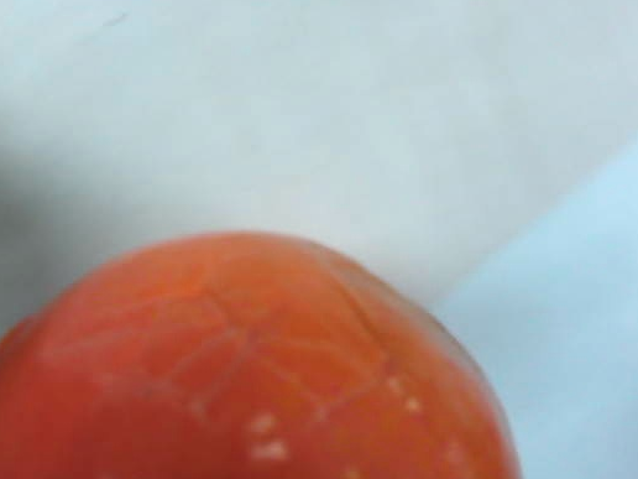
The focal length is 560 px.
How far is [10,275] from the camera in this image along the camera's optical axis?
128 mm

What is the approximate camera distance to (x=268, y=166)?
0.125 metres

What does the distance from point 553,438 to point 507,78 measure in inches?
3.33

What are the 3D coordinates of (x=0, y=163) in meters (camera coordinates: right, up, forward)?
(-0.070, 0.017, 0.124)

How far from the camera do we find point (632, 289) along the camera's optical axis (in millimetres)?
131

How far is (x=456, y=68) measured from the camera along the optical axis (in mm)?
122

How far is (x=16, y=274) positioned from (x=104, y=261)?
0.020 meters

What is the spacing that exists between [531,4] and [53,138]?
10.8 cm

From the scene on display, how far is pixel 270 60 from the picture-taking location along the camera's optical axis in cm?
12.2

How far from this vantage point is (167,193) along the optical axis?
0.126m

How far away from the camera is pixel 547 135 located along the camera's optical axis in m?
0.125

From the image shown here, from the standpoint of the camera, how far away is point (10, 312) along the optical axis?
129 millimetres

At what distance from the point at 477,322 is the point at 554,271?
21 mm

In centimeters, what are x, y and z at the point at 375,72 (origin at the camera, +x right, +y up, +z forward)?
(1.2, 3.7, 12.2)

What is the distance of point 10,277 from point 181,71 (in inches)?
2.39

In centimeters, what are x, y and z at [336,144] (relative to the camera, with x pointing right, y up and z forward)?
(0.4, 2.1, 12.5)

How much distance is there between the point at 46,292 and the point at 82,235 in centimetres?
1.6

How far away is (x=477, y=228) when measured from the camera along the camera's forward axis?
128 mm
